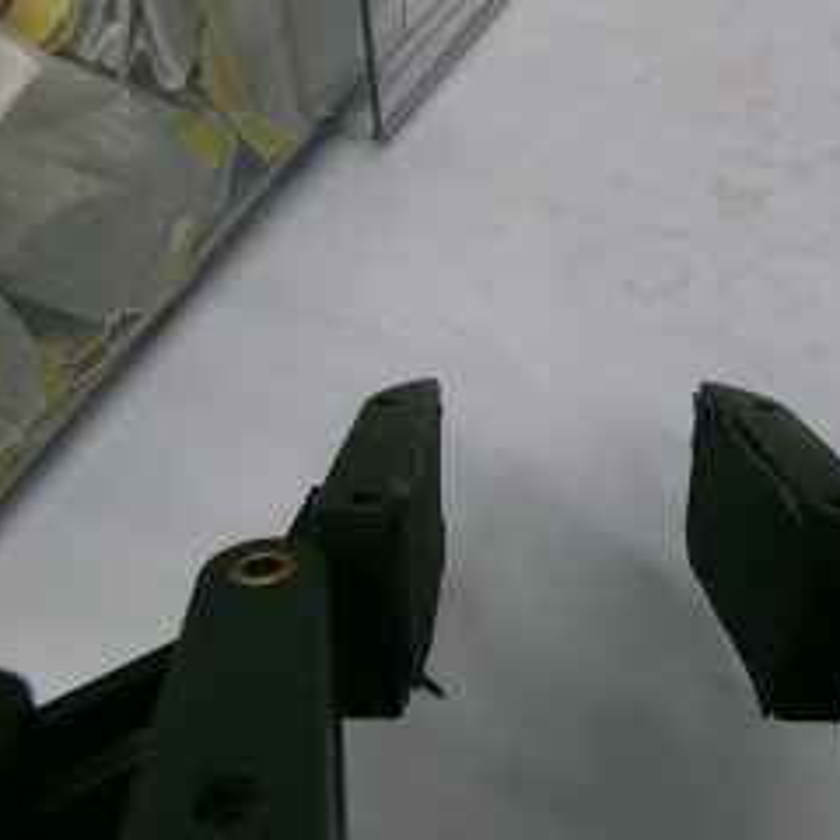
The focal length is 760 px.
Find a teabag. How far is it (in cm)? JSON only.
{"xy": [68, 211], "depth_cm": 10.9}
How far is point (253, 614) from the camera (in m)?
0.06
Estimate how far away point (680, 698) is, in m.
0.11
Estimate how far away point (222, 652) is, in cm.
5.8
